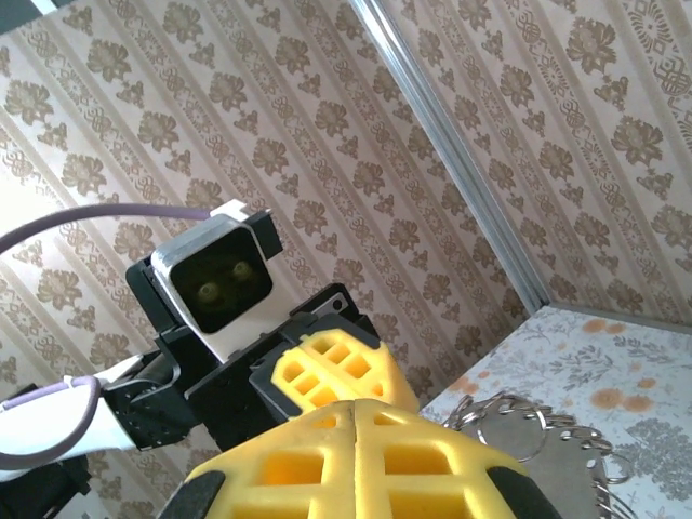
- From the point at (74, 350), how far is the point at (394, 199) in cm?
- approx. 64.1 centimeters
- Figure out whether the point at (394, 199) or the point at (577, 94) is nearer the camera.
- the point at (577, 94)
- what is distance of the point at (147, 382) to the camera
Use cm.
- approx. 30.0 centimeters
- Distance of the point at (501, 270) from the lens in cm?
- approx. 93.1 centimeters
